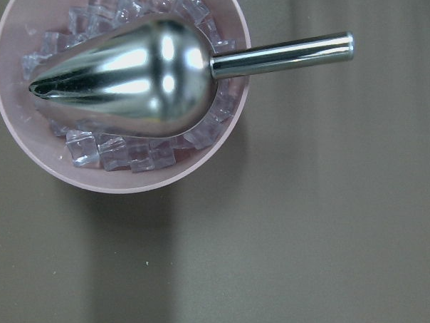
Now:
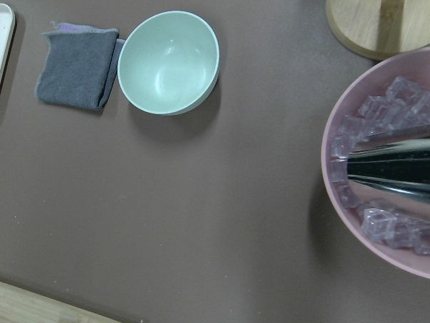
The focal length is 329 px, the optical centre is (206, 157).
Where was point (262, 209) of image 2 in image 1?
[2, 156]
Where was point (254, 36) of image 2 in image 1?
out of view
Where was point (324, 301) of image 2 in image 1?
[76, 239]
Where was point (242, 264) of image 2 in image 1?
out of view
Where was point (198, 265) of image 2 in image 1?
out of view
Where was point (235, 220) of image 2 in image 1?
out of view
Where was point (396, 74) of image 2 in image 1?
out of view
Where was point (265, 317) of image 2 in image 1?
[20, 270]
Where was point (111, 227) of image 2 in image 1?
out of view
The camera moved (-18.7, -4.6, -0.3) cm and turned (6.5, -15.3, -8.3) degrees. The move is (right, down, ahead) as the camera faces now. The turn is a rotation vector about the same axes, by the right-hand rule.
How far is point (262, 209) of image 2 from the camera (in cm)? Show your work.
In image 1: (2, 156)
Lens distortion: small
Without the rotation = (2, 156) rotated by (-6.5, 15.3, 8.3) degrees = (108, 171)
Parallax in x = 108 - 262 = -154 px
Pixels from centre = 108 - 206 = -98 px
Depth = (focal length * move right - pixels from centre * move ahead) / parallax = (329 * (-18.7) - (-98) * (-0.3)) / (-154) = (-6152.3 - 29.4) / (-154) = -6181.7 / (-154) = 40.1 cm
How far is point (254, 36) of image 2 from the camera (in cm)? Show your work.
In image 1: out of view, so can't triangulate
Depth by eye ≈ 43.8 cm
